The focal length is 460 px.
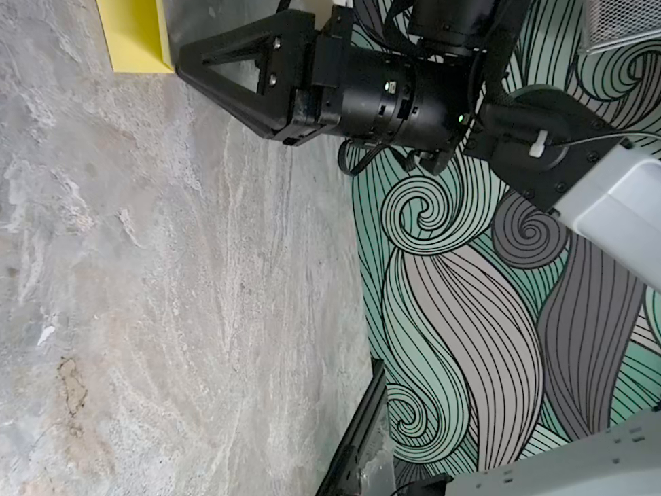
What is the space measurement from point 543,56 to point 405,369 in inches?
18.42

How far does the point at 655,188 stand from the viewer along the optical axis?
0.33 metres

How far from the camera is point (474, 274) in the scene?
29.25 inches

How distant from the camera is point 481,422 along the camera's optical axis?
31.31 inches

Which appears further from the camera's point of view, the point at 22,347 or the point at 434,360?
the point at 434,360

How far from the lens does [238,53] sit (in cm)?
31.3

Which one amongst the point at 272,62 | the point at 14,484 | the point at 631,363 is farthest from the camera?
the point at 631,363

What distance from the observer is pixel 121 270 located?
252 millimetres

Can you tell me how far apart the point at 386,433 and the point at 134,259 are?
0.64 metres

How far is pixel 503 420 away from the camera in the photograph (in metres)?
0.78

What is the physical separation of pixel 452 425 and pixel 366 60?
0.66 meters

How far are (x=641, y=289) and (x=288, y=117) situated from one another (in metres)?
0.58

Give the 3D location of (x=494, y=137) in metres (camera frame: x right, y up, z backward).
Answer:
(0.104, 0.067, -0.338)

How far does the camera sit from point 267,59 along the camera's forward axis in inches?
12.31

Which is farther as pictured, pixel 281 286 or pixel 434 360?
pixel 434 360

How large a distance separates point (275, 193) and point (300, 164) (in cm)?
7.7

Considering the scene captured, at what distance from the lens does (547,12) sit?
25.38 inches

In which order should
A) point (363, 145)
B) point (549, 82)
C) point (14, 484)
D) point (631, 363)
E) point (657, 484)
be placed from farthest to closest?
point (631, 363) → point (549, 82) → point (657, 484) → point (363, 145) → point (14, 484)

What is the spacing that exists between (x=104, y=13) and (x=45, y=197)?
0.378 ft

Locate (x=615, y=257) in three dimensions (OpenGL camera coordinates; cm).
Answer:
(18.3, -0.8, -34.6)

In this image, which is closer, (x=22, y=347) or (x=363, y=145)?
(x=22, y=347)

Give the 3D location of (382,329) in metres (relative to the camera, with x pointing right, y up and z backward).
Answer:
(0.080, -0.133, -0.803)

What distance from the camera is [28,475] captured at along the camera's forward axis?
0.606 ft
